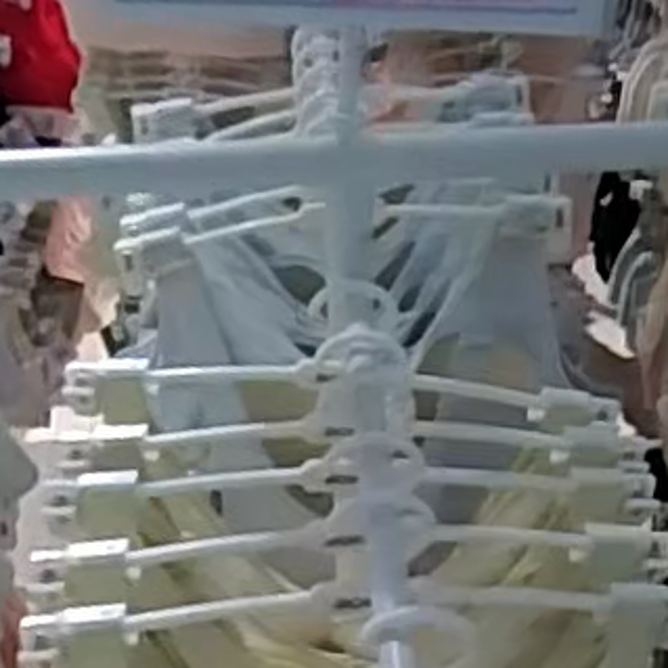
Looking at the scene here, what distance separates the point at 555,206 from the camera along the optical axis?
75.7 cm

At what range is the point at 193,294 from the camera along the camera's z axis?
0.813m

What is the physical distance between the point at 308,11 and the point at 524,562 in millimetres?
271

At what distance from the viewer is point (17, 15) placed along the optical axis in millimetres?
1769

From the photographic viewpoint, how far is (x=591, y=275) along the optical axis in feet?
7.029

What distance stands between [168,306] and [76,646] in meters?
0.334

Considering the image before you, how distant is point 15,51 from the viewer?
1767 millimetres

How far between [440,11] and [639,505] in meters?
0.236

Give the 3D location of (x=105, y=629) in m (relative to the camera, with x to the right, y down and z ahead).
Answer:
(-0.087, 0.113, 0.517)

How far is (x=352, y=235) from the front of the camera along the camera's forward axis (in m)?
0.604

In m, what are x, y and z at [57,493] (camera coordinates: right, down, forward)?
(-0.117, 0.067, 0.572)

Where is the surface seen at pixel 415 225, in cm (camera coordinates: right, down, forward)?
(5.6, -7.5, 90.0)

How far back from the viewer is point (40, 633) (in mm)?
512

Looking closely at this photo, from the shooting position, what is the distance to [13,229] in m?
1.813

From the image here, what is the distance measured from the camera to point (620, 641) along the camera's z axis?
1.755ft

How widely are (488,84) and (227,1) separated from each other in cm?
38.5
